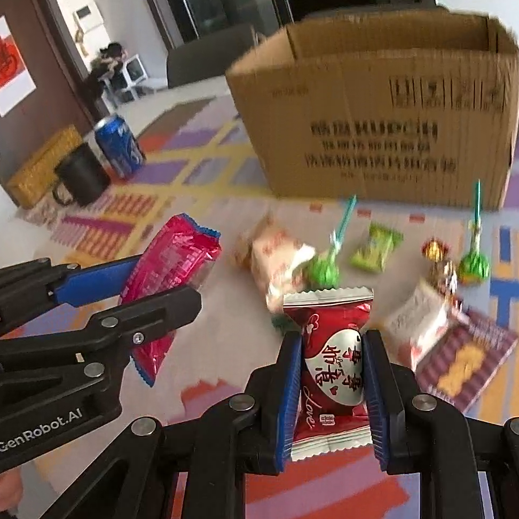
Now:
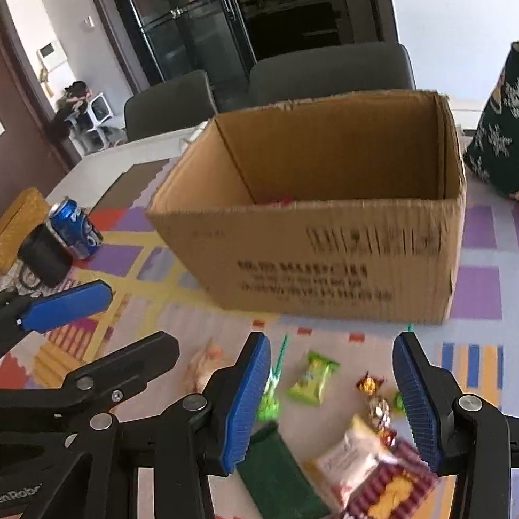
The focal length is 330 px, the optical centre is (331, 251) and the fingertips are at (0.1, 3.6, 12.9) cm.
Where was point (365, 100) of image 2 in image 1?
[428, 16]
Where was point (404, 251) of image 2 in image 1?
[473, 106]
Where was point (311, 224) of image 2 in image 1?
[394, 72]
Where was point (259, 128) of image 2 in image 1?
[328, 36]
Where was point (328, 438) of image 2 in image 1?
[393, 303]
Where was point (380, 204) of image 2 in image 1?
[457, 54]
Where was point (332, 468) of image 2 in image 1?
[401, 325]
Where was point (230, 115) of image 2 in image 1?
[300, 25]
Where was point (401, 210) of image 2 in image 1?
[473, 61]
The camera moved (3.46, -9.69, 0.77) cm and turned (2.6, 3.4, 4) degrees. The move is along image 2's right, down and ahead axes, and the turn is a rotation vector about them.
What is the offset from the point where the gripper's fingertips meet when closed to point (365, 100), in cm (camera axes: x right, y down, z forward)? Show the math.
Match in image 1: (428, 16)
Lens distortion: too large to triangulate
Depth by eye ≈ 26.8 cm
Right of the camera ≈ 3.0 cm
Down from the camera ≈ -13.3 cm
From the fingertips = (right, down, depth) − fingertips = (3.0, -13.3, 26.8) − (0.1, 3.6, 12.9) = (2.9, -16.9, 13.9) cm
Would the fingertips close on that exact spot? no
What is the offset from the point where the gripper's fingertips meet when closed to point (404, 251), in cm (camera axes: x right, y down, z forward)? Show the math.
Match in image 1: (473, 106)
Lens distortion: too large to triangulate
Depth by eye ≈ 19.8 cm
Right of the camera = (x − centre x) × depth ÷ focal length = (404 − 331) × 19.8 ÷ 330 = 4.4 cm
Down from the camera = (y − centre y) × depth ÷ focal length = (251 − 251) × 19.8 ÷ 330 = 0.0 cm
From the fingertips = (right, down, depth) − fingertips = (4.4, 0.0, 19.8) − (0.1, 3.6, 12.9) = (4.3, -3.6, 6.9) cm
Would the fingertips close on that exact spot? no
